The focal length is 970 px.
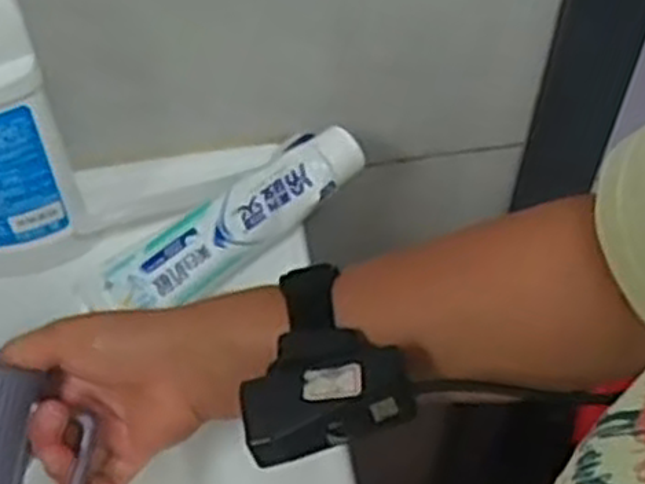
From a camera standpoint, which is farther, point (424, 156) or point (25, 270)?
point (424, 156)

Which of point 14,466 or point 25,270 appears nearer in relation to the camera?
point 14,466

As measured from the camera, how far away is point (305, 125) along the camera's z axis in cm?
68.3

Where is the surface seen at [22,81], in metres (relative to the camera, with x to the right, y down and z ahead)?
(-0.153, -0.081, 0.490)

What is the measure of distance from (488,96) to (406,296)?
28.4 cm

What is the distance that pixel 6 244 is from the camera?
0.58 m

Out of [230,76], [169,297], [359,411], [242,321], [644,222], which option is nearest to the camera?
[644,222]

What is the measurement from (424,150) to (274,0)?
172mm

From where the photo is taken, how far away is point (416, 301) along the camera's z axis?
42.6cm

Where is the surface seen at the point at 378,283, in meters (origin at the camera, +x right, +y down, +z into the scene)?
(0.025, 0.019, 0.432)

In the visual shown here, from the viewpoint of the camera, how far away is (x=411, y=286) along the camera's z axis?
16.86 inches

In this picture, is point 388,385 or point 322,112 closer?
point 388,385

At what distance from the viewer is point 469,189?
74.3 centimetres

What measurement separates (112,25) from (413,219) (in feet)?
0.91

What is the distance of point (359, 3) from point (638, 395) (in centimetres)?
35.2

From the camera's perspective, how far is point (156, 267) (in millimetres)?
588

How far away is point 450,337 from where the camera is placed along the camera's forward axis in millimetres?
423

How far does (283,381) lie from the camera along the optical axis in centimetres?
40.6

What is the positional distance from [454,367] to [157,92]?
328 millimetres

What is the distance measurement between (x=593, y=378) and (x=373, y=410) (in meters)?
0.10

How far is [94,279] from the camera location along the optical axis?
1.931 ft

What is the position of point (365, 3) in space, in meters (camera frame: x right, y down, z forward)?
(0.026, -0.146, 0.595)

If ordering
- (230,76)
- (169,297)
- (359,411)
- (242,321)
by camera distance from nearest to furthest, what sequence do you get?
1. (359,411)
2. (242,321)
3. (169,297)
4. (230,76)
